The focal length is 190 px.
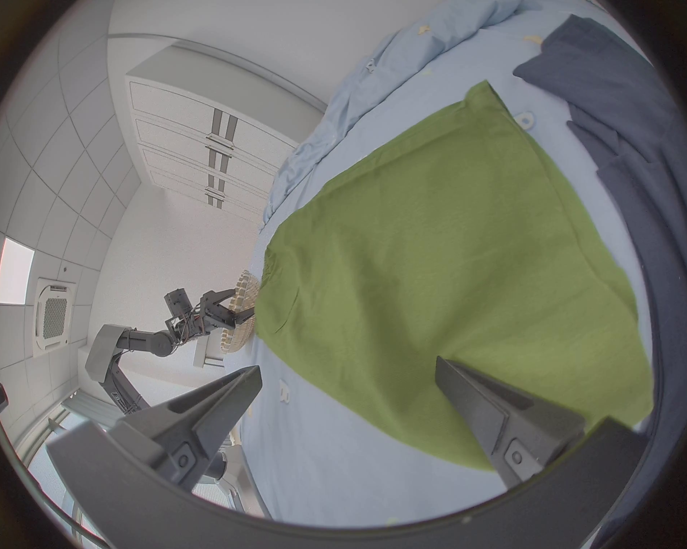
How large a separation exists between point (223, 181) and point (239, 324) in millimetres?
1762

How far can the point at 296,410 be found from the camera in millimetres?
221

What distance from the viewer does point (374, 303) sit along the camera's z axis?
0.146 m

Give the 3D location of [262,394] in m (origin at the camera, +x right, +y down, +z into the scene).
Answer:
(-0.167, 0.247, 0.330)

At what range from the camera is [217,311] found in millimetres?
388

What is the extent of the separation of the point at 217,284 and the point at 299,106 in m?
2.564

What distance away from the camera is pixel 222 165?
1.331m

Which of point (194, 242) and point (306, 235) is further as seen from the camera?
point (194, 242)

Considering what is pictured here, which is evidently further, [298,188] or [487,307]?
[298,188]

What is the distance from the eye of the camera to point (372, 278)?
0.520 feet

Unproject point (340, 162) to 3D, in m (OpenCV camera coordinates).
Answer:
(-0.007, -0.262, 0.400)

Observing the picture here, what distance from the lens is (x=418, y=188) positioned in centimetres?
14.2

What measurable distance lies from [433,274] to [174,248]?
3.143 metres

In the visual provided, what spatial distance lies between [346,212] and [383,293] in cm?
11.4

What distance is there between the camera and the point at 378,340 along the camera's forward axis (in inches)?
5.11

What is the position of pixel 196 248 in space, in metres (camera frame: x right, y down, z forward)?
(-2.052, -0.369, 2.191)

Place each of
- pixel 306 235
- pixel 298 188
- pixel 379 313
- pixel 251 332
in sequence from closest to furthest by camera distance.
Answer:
pixel 379 313 < pixel 306 235 < pixel 251 332 < pixel 298 188

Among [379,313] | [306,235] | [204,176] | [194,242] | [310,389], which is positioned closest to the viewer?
[379,313]

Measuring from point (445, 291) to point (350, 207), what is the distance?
0.144 m

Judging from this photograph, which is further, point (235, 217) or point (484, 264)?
point (235, 217)

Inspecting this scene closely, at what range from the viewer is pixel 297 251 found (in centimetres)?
27.9

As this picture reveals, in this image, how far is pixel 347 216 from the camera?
0.694ft

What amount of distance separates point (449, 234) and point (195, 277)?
3195mm
